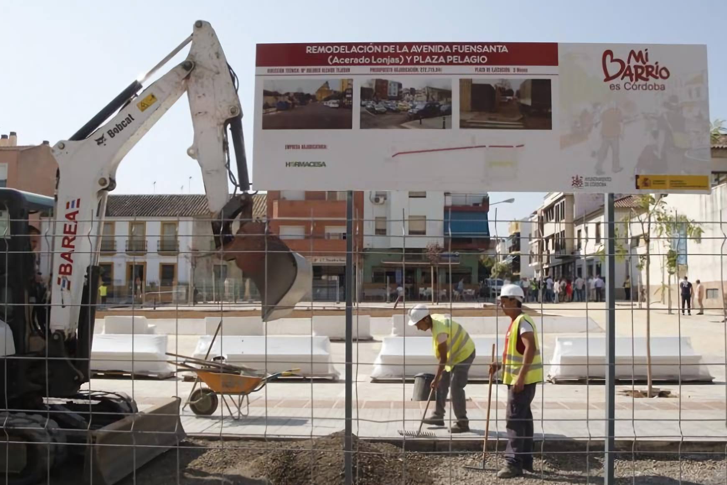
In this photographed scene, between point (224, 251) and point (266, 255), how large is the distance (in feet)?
1.84

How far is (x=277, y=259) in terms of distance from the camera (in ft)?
16.6

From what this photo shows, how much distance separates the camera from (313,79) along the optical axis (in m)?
4.46

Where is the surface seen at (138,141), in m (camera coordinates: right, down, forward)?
(-1.95, -0.88, 5.85)

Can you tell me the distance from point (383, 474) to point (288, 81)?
3.20 m

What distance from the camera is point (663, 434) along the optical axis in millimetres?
7403

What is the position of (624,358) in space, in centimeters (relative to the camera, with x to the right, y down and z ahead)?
(459, 203, 1199)

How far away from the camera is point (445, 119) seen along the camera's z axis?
4421mm

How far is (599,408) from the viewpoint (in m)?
8.98

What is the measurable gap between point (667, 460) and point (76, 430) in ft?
17.7

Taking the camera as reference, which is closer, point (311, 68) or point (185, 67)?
point (311, 68)

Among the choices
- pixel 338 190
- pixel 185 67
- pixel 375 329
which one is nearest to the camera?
pixel 338 190

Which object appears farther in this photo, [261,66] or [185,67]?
[185,67]

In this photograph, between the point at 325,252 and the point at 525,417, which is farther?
the point at 525,417

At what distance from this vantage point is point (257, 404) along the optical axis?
395 inches

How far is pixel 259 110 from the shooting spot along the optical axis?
4.42 m

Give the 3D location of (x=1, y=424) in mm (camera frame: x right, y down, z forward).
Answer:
(-2871, 1440, 5311)

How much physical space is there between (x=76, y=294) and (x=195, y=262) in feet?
4.01

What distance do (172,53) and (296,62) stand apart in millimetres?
1702

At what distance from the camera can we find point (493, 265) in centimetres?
481

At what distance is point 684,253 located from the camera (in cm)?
393

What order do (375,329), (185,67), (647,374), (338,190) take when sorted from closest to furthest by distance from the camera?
(338,190), (185,67), (647,374), (375,329)

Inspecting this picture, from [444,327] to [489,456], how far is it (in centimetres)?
149
